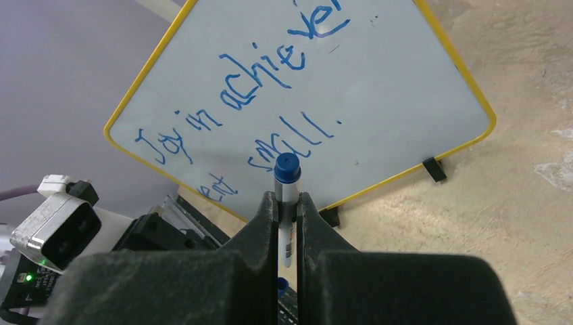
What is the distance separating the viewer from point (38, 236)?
18.4 centimetres

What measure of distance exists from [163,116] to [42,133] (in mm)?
508

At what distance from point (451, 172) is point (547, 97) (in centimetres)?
11.0

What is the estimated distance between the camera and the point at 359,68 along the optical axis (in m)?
0.251

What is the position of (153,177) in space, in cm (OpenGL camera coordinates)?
(-37.7, -2.8, -79.3)

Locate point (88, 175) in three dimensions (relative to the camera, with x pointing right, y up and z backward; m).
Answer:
(-0.490, -0.022, -0.699)

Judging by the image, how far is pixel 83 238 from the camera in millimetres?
217

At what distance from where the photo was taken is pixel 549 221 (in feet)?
0.841

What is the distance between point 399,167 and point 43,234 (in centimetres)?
32.0

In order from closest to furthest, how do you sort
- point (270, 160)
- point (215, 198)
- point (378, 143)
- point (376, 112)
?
point (376, 112)
point (378, 143)
point (270, 160)
point (215, 198)

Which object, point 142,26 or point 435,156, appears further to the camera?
point 142,26

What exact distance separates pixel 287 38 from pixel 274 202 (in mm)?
167

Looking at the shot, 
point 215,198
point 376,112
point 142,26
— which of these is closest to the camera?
point 376,112

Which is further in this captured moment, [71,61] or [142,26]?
[142,26]

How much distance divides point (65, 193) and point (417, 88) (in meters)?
0.292

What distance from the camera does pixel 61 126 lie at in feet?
2.118

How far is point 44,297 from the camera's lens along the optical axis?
0.244 m

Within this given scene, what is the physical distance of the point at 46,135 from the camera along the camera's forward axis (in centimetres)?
63.3

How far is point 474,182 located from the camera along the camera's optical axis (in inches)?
12.05

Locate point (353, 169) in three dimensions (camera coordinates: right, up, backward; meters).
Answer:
(0.072, -0.003, -0.344)

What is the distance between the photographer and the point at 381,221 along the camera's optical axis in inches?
14.48

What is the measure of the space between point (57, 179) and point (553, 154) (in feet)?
1.391

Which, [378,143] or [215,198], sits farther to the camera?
[215,198]
